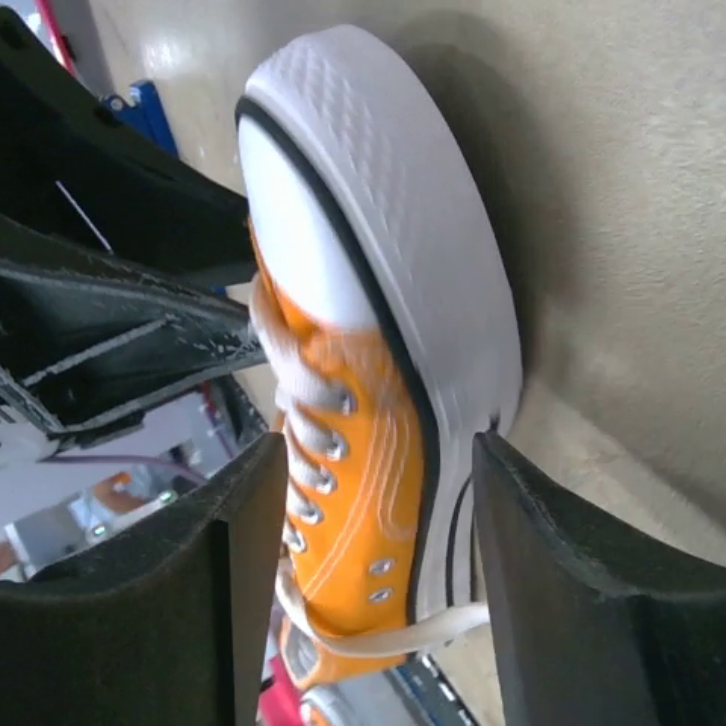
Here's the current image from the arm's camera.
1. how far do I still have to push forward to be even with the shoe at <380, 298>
About 0.9 cm.
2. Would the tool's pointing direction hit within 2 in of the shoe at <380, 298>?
yes
